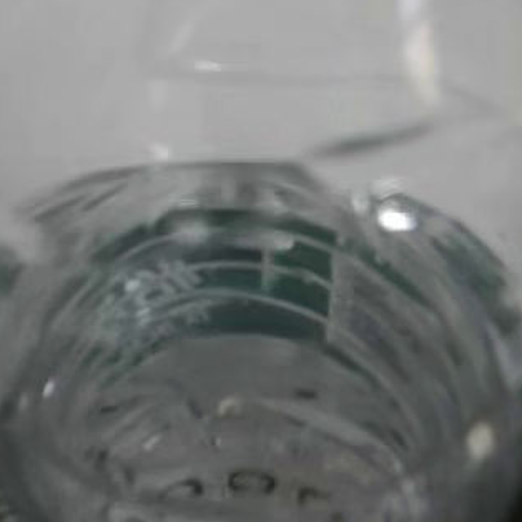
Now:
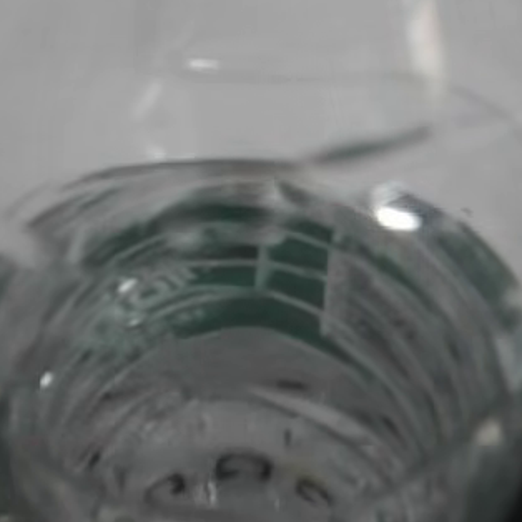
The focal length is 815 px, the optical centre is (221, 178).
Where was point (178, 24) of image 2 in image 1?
[209, 33]
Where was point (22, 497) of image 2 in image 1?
on the gripper
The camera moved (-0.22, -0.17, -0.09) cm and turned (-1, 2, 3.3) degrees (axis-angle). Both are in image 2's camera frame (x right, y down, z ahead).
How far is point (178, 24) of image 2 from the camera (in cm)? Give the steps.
Same point in image 1: (209, 33)
Lens distortion: small
Corrected for the turn = (209, 33) rotated by (1, -2, -3.3) degrees = (172, 20)
Shift in x = 172 - 178 = -6 px, too small to triangulate
Depth ≈ 32.5 cm
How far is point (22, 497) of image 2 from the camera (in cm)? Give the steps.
Same point in image 1: it moves with the camera, so can't triangulate
Depth ≈ 10.3 cm
